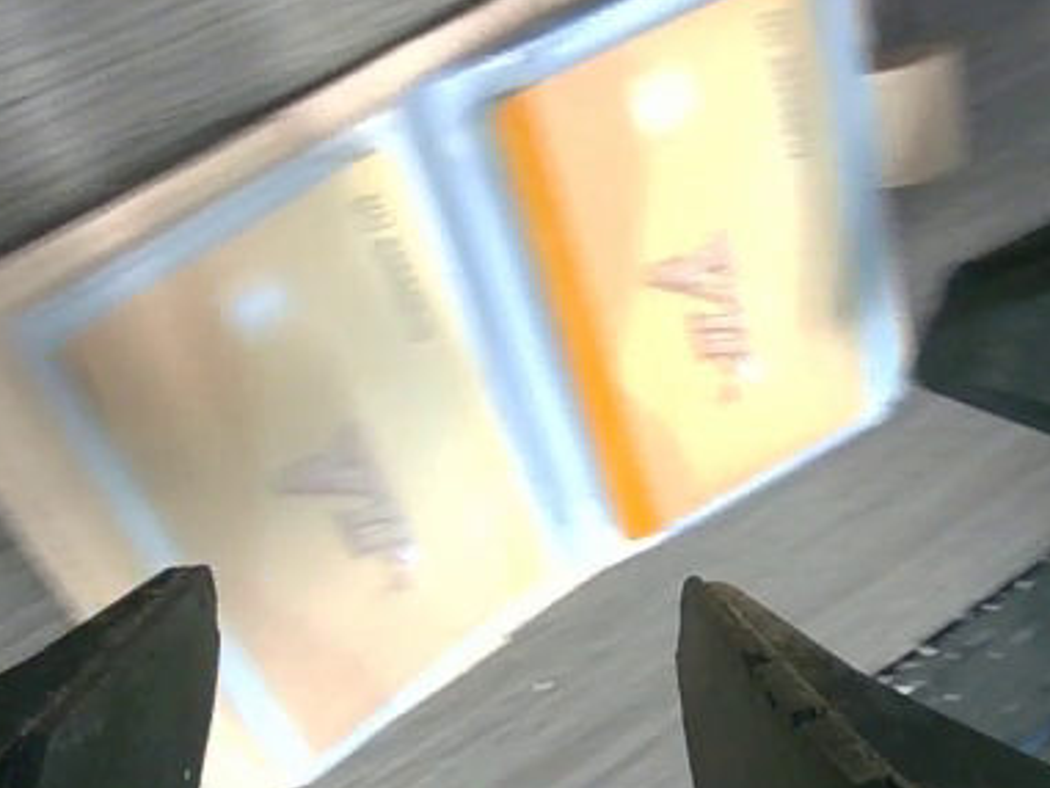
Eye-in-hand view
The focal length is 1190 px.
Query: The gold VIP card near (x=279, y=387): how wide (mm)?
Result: 54 mm
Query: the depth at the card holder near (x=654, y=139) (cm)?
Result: 18.4 cm
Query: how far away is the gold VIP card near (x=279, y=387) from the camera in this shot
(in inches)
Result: 6.9 in
